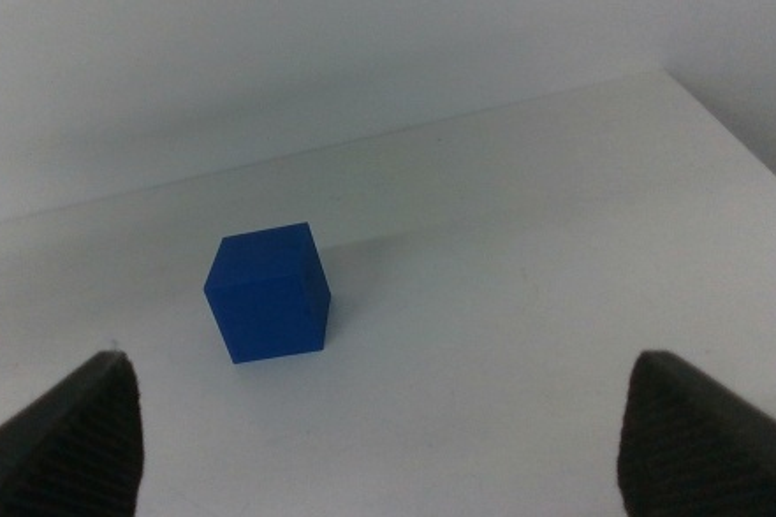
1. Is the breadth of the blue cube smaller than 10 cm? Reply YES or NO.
YES.
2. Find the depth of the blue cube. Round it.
40 cm from the camera.
